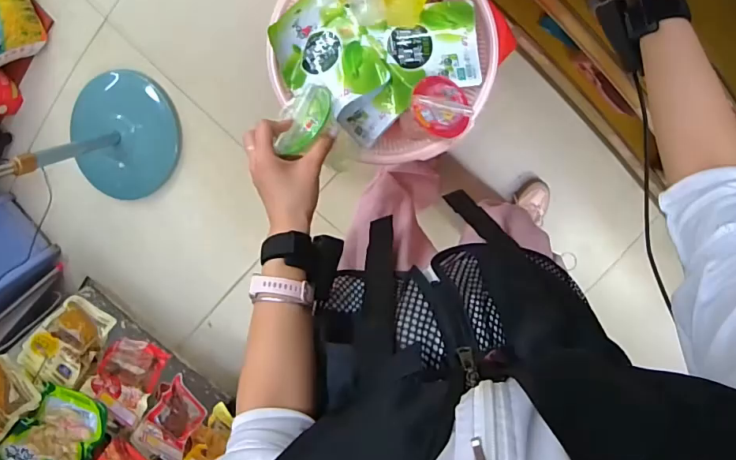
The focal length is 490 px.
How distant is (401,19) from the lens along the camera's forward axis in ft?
2.039

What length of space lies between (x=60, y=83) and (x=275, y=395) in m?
1.316

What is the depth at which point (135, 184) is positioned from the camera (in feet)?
4.190

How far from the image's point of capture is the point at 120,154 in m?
1.230

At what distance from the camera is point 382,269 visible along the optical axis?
1.784ft

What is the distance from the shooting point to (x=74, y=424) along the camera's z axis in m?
0.769

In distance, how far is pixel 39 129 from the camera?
1.251 m

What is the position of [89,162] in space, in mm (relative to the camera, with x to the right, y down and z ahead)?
(-817, -174, 1250)

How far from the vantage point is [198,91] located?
3.866 ft

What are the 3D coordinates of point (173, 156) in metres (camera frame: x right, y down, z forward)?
(-0.539, -0.191, 1.257)

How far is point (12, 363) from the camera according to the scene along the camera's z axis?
750 millimetres

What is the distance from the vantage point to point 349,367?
0.418m

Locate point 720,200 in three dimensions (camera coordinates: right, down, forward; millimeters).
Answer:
(239, -12, 267)

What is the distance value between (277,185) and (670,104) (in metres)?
0.373

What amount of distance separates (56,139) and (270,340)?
123.3 centimetres

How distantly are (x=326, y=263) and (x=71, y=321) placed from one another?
30.19 inches
